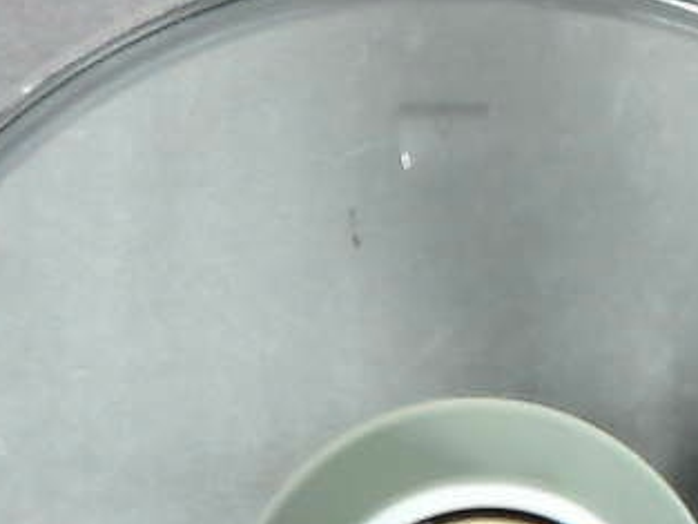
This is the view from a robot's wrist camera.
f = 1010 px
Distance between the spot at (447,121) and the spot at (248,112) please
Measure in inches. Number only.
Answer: 3.2
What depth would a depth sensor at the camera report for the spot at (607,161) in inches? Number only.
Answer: 15.9
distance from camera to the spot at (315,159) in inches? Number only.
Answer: 16.5
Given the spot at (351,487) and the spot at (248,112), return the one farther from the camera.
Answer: spot at (248,112)
